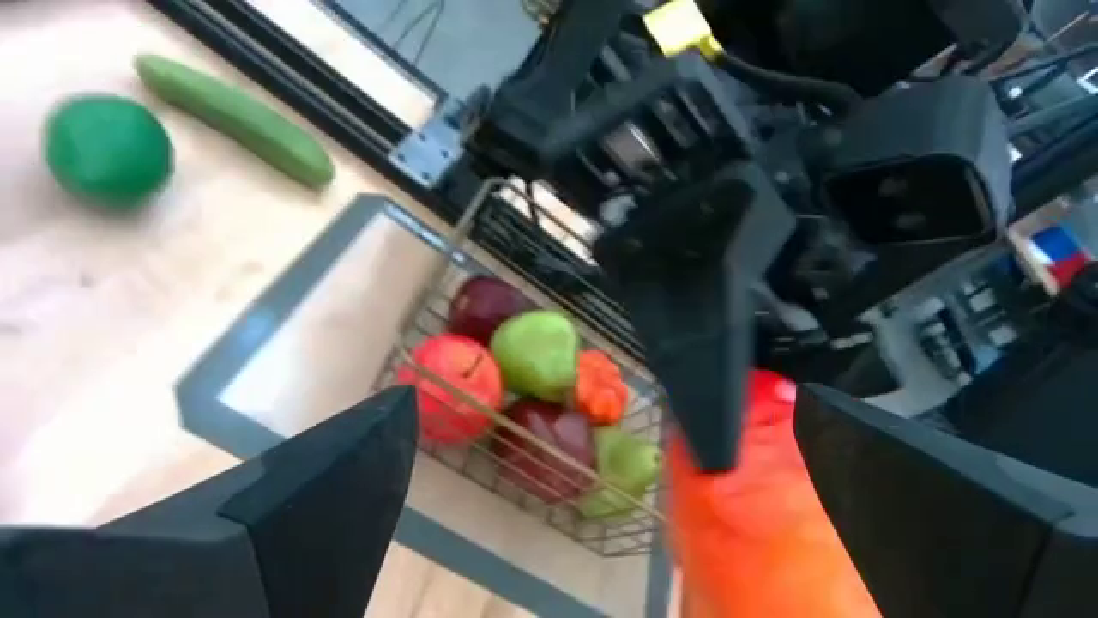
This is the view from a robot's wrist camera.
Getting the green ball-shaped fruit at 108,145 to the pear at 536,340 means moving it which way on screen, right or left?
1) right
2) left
1
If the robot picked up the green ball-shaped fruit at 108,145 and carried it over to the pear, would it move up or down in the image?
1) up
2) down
2
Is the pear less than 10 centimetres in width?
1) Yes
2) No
1
